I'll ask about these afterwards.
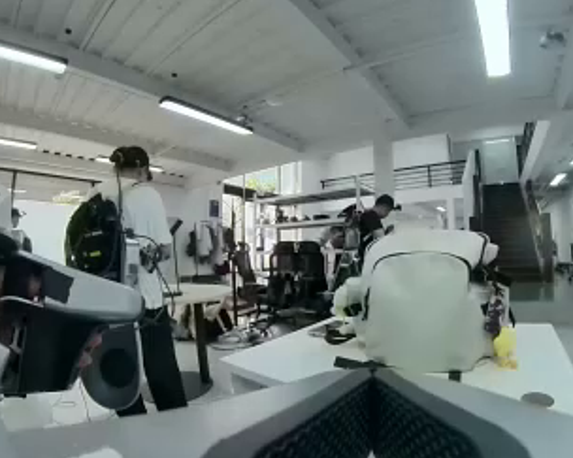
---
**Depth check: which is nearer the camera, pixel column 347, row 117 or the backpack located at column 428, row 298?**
the backpack located at column 428, row 298

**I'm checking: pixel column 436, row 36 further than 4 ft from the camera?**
yes

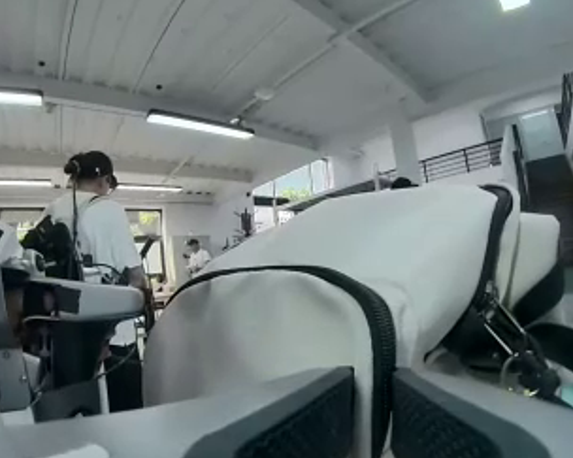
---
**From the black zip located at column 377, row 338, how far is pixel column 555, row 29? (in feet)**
11.0 ft

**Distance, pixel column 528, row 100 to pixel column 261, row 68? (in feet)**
19.9 ft

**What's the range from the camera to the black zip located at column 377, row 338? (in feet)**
0.3 ft

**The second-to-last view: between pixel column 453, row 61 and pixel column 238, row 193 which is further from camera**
pixel column 238, row 193

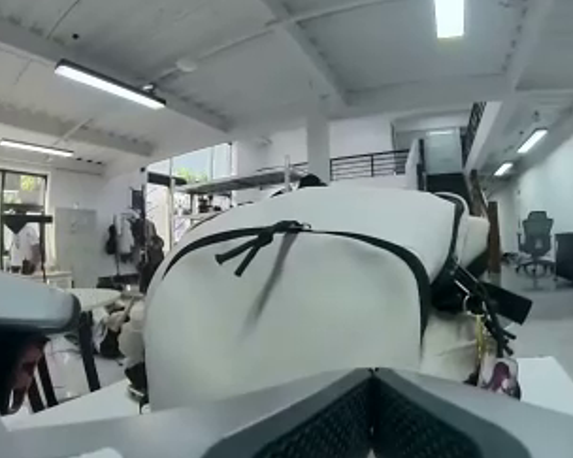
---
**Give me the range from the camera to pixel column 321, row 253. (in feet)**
0.7 ft

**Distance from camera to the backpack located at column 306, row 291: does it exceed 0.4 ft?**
yes

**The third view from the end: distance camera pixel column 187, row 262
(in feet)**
19.7 ft

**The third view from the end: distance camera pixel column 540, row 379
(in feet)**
1.2 ft

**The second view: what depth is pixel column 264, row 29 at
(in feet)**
6.9 ft

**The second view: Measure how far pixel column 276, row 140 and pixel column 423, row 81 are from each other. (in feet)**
6.7 ft

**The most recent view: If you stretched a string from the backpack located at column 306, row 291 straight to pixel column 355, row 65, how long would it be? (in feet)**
10.5 ft

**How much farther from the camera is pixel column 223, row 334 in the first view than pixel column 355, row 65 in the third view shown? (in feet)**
1.9 ft

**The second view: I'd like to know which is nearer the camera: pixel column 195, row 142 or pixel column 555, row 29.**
pixel column 555, row 29

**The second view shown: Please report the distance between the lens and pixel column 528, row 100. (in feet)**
14.9 ft

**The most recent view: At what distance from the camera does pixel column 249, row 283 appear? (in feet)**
0.7 ft

